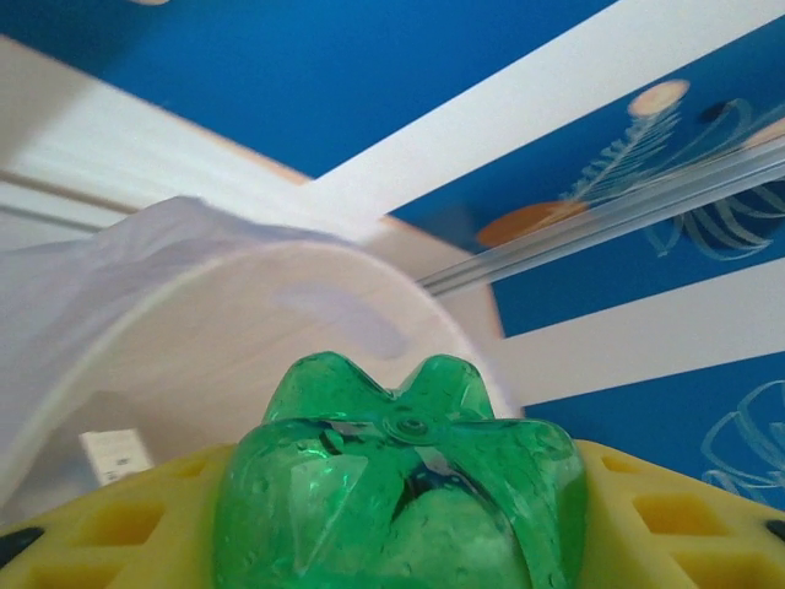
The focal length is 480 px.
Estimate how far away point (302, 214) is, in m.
0.548
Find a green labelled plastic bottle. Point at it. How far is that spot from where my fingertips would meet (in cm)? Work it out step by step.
Where the fingertips would meet: pixel (401, 473), depth: about 9.4 cm
Green labelled plastic bottle: pixel (363, 485), depth: about 6.7 cm
Forward = object depth - fingertip depth = 6.7 - 9.4 = -2.7 cm
Right of the fingertips: about -0.6 cm
Down from the fingertips: about -0.8 cm
Straight-line distance = sqrt(forward^2 + right^2 + down^2) = sqrt((-2.7)^2 + (-0.6)^2 + (-0.8)^2) = 2.9 cm
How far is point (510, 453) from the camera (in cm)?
7.2
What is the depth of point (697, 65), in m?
0.427
